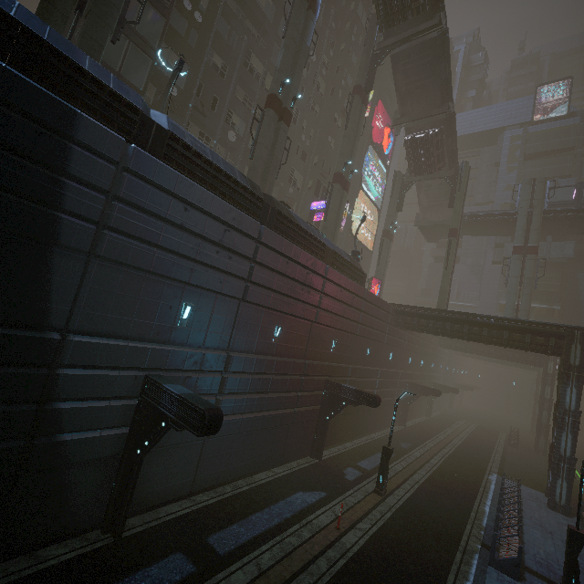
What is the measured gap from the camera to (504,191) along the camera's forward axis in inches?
1866

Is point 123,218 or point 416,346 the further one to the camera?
point 416,346

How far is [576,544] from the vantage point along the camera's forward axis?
36.8ft

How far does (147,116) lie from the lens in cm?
965

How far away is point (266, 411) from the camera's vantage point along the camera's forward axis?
15.1 metres

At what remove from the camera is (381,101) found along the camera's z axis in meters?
43.8

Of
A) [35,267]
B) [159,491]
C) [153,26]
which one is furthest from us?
[153,26]

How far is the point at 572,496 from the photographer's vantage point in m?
22.6

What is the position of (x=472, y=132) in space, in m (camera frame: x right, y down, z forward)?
(33.77, -29.84, 54.72)

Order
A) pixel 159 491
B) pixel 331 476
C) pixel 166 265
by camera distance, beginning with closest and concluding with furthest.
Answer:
pixel 166 265, pixel 159 491, pixel 331 476

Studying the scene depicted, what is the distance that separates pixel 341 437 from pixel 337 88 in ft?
120

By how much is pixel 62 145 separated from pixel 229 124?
20228 mm

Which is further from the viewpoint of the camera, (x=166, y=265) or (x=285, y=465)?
(x=285, y=465)

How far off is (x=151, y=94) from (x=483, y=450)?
43.2 metres

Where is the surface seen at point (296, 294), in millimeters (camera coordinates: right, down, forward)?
(223, 124, 15883)

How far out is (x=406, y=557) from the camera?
1131 cm

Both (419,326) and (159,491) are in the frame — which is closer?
(159,491)

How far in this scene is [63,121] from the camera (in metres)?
7.59

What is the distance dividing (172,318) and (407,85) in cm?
3275

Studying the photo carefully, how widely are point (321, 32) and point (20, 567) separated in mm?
45653

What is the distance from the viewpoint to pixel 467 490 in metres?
19.1

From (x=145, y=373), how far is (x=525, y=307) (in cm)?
3588

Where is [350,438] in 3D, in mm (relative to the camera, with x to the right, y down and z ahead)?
(4765, 11857, 23641)
